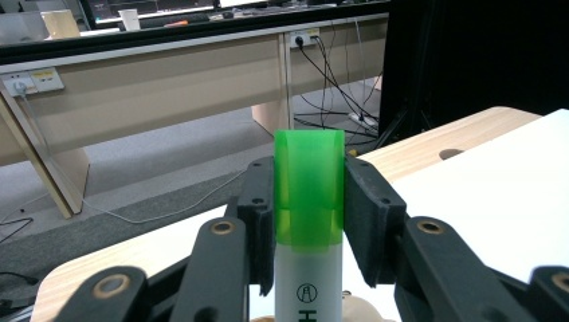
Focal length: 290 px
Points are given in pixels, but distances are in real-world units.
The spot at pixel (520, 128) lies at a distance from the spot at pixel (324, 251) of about 0.54 m.
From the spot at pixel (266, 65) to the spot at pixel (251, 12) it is 0.33 m.
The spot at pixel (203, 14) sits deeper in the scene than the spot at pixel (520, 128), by 1.17 m.
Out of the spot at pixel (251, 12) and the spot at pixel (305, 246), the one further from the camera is the spot at pixel (251, 12).
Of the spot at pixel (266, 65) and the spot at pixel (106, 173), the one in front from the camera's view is the spot at pixel (266, 65).
